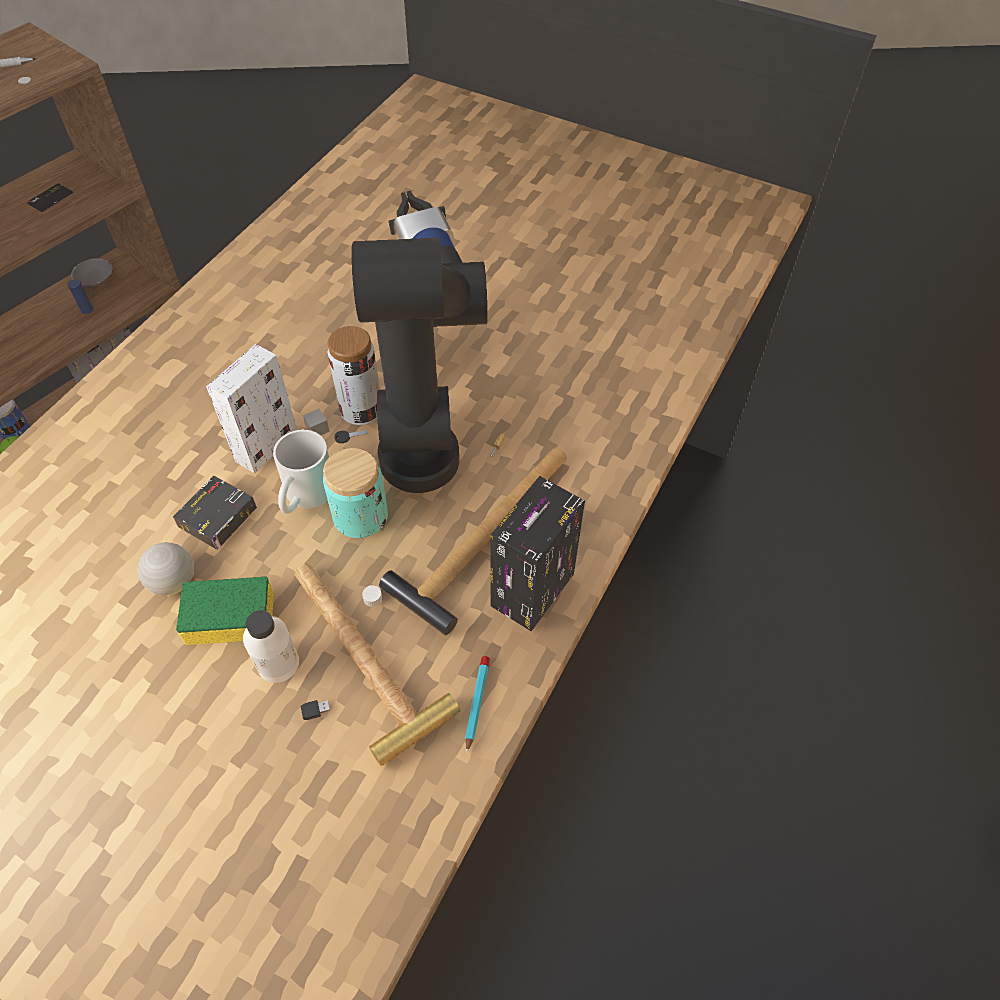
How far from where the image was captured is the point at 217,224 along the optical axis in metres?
2.796

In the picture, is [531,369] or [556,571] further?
[531,369]

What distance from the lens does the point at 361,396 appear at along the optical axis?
1.261 m

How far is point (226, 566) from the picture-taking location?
1.177 meters

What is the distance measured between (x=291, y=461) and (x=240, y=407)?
0.362ft

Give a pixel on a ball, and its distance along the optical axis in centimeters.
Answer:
(165, 568), 110.3 centimeters

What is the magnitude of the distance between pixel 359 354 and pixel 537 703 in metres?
0.516

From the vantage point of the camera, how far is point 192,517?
46.77 inches

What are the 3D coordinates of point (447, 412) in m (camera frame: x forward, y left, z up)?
(1.161, 0.069, 0.114)

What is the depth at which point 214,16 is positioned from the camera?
3150mm

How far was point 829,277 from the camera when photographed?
2.678 m

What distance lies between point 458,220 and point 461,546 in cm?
70.1

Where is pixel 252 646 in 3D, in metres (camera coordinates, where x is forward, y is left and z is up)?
(1.018, 0.283, -0.168)

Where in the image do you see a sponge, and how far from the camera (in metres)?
(221, 608), 1.095 metres

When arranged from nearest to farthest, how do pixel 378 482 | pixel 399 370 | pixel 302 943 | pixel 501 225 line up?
pixel 302 943 → pixel 399 370 → pixel 378 482 → pixel 501 225

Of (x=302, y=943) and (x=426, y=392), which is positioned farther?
(x=426, y=392)

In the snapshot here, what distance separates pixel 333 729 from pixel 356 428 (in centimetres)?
45.9

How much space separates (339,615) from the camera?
43.63 inches

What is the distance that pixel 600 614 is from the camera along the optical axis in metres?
2.021
